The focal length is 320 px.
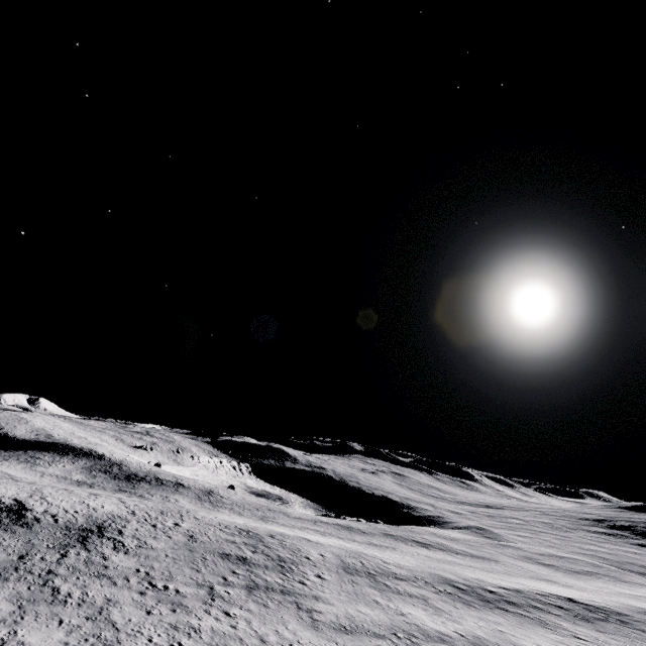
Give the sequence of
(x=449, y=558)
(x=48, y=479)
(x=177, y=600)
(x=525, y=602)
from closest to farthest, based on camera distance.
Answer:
1. (x=177, y=600)
2. (x=525, y=602)
3. (x=449, y=558)
4. (x=48, y=479)

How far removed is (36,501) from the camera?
37.6 meters

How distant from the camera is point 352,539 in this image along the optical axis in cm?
6350

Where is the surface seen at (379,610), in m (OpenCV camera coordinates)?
(4.59, 23.53, 26.47)

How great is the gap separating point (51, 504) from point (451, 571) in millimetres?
50673

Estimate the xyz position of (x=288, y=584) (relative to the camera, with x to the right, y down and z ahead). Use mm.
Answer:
(-3101, 23327, 28766)

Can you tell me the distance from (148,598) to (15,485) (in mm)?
36144

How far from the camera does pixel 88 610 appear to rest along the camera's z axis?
1956cm

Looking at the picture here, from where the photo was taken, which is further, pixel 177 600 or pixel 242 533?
pixel 242 533

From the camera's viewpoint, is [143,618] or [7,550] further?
[7,550]

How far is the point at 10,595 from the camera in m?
19.8

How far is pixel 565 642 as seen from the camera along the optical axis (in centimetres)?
2573

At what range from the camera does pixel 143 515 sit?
135 feet

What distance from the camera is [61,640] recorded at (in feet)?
53.5

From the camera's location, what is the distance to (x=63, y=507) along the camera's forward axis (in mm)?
37562

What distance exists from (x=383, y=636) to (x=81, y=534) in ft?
96.9

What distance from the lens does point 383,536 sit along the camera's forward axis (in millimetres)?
73125

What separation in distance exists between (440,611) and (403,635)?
8645 mm

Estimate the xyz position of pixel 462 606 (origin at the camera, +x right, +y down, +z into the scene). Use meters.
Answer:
(13.25, 26.83, 30.61)

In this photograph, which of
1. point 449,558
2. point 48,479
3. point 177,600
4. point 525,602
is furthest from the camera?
point 48,479

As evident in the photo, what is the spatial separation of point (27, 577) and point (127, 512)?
20.3 m

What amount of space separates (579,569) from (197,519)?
82.6m

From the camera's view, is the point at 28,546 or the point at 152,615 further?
the point at 28,546
